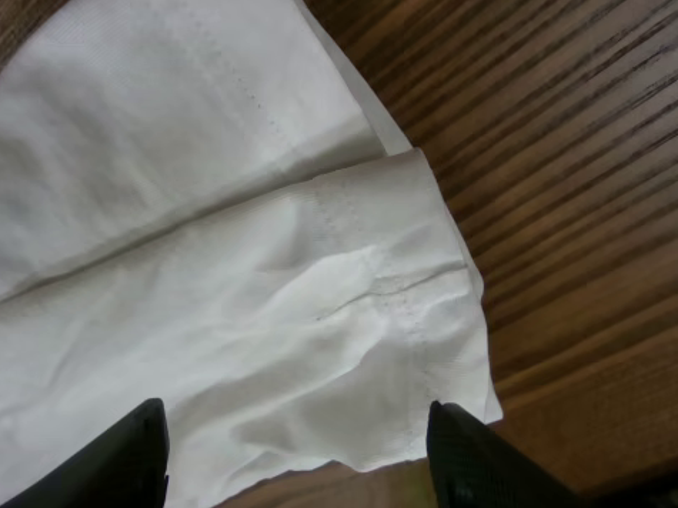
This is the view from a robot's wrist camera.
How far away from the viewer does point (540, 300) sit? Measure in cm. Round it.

16 cm

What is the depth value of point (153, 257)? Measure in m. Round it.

0.14 m

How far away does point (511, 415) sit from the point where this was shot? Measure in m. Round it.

0.19 m

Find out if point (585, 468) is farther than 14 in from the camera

no

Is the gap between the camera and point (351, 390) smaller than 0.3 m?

yes

